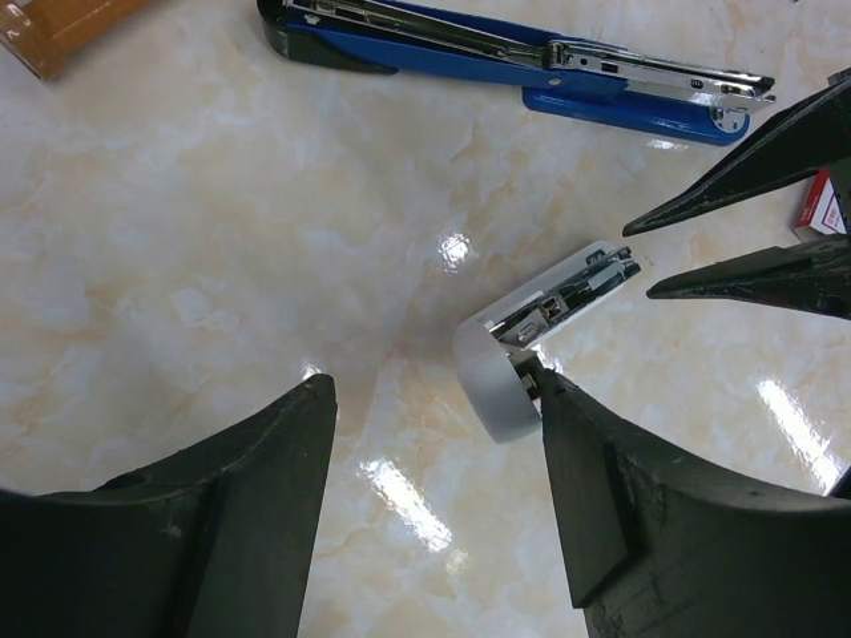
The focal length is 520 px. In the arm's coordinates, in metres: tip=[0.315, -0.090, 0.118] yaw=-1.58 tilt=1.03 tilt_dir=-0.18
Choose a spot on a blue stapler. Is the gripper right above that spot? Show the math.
Blue stapler: at (580, 79)
Going straight down, the gripper lands at: (379, 387)
Offset right in the picture: about 0.098 m
Offset up in the picture: about 0.157 m
Picture right, in the arm's axes = (cos(yaw), sin(yaw)) = (cos(-1.58), sin(-1.58)) = (-0.009, -1.000)
Picture up, in the arm's axes = (-sin(yaw), cos(yaw)) = (1.000, -0.009)
Move = offset right * picture right + offset up * picture up = 0.098 * (-0.009, -1.000) + 0.157 * (1.000, -0.009) = (0.156, -0.099) m
Goal = tip + move = (0.315, -0.090) + (0.156, -0.099) = (0.471, -0.189) m
Length of the move = sqrt(0.156^2 + (-0.099)^2) = 0.185 m
Lined up (within 0.02 m)? 0.185 >= 0.02, so no
